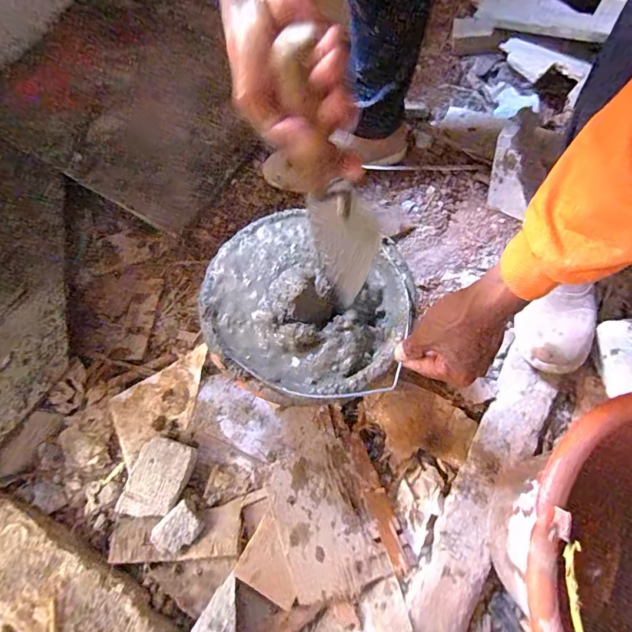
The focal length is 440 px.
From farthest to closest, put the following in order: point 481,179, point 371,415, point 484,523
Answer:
1. point 481,179
2. point 371,415
3. point 484,523

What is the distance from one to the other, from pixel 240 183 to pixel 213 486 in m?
0.511

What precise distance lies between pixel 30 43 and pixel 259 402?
2.520ft

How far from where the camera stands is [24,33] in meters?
0.771

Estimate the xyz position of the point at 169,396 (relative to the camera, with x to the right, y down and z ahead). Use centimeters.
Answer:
(-21.7, 11.9, 64.8)

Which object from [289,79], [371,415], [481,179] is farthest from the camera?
[481,179]

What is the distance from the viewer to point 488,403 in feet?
1.939

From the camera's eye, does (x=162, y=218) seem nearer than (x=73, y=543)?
No

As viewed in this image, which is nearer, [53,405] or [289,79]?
[289,79]

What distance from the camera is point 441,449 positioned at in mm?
572

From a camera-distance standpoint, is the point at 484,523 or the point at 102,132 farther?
the point at 102,132

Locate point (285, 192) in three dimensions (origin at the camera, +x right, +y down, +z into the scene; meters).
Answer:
(-0.055, -0.219, 0.774)

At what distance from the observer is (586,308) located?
0.591 meters

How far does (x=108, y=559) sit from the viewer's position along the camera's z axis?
55.9cm

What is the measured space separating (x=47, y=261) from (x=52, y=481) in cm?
34.0

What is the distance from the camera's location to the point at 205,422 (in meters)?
0.633

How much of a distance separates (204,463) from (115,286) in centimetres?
34.0

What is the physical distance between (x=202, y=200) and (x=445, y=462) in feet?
1.916

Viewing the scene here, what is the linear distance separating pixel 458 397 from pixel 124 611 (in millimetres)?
490

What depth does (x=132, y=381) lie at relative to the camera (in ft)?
2.203

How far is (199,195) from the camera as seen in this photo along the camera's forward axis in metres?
0.780

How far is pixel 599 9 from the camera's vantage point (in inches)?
30.30

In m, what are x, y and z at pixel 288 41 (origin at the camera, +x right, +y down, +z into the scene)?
(-0.017, -0.175, 0.278)
